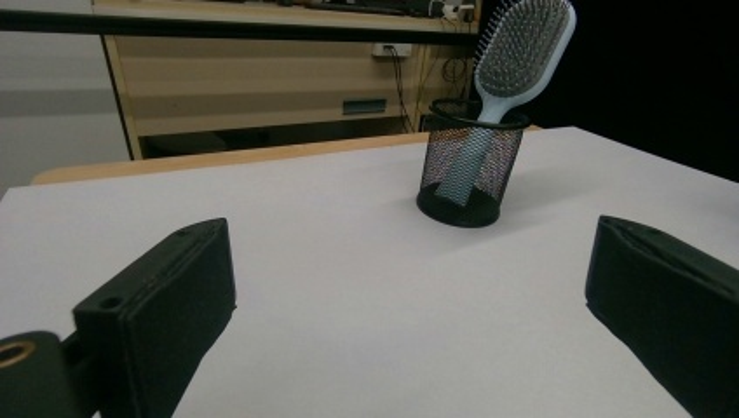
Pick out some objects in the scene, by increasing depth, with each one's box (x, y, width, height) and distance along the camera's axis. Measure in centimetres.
1. black mesh pen holder: [417, 99, 113, 129], 32.3 cm
2. light blue hairbrush: [436, 0, 141, 206], 34.2 cm
3. white power outlet: [371, 44, 40, 13], 151.3 cm

